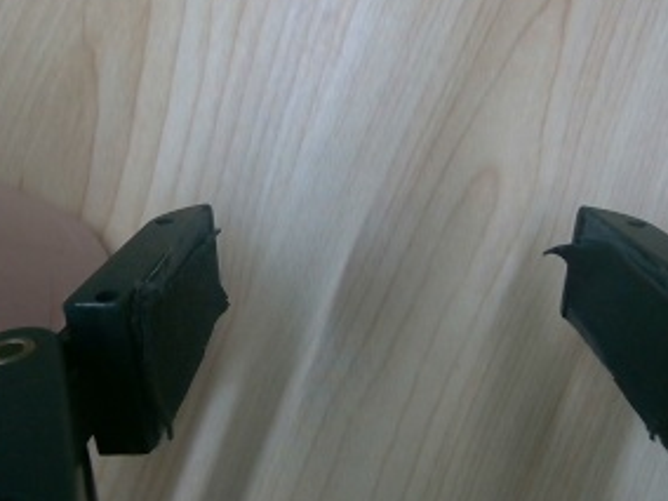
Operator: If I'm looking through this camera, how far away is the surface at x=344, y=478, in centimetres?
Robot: 12.9
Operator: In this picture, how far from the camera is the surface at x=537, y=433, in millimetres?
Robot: 117
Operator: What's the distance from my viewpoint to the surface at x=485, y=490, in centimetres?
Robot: 11.9
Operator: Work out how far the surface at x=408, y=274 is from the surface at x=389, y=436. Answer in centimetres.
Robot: 4.1
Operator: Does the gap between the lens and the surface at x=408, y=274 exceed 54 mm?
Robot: yes
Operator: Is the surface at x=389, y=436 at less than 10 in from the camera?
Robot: yes
